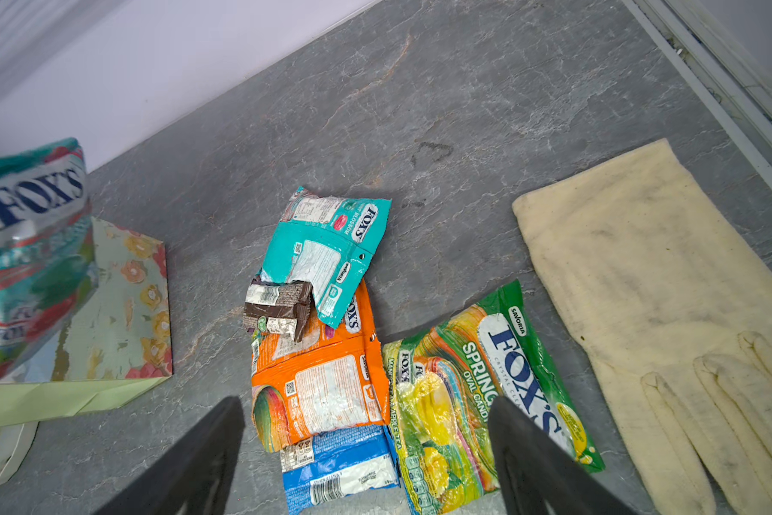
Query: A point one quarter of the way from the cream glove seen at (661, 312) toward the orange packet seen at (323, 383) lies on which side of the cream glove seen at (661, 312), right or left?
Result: Left
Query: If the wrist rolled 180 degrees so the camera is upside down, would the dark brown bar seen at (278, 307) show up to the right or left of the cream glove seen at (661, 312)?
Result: Right
